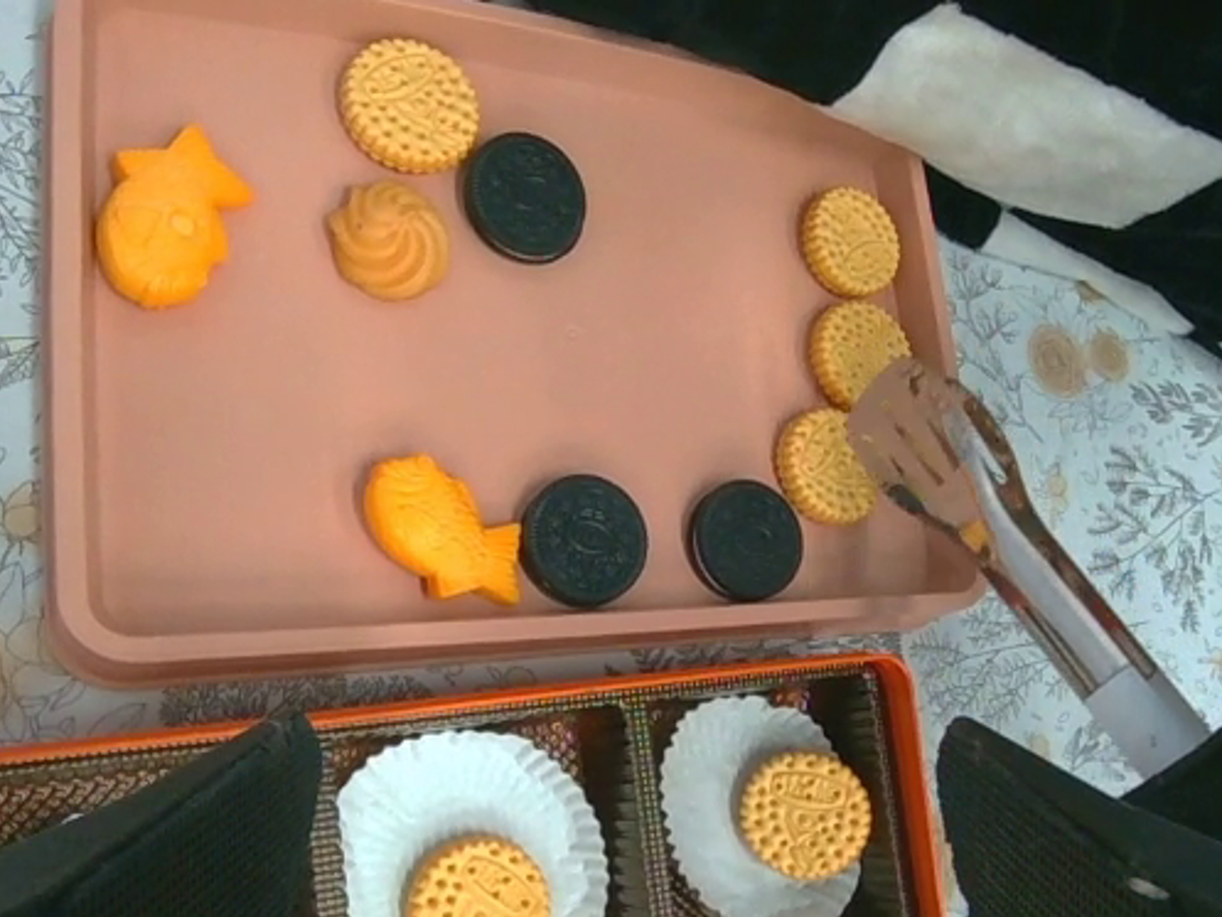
<question>As seen in the frame, should the black cookie at (522, 185) be carried up or down to reach the orange cookie at (478, 910)?</question>
<answer>down</answer>
<question>To be placed on the tray at (608, 362), does the black cookie at (522, 185) have to go down or up in the frame?</question>
<answer>down</answer>
<question>With the gripper camera view in mind, would the black cookie at (522, 185) be narrower than 9 centimeters?</question>
<answer>yes</answer>
